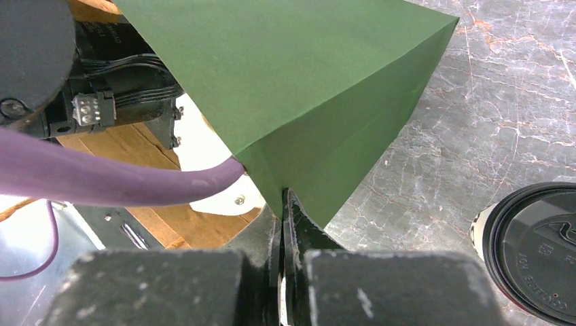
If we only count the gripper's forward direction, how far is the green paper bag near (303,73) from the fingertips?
~40 millimeters

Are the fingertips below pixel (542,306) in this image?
no

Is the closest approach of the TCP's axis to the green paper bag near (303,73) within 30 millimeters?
no

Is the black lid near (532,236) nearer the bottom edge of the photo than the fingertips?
yes

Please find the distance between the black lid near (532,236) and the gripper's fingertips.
~161 millimeters

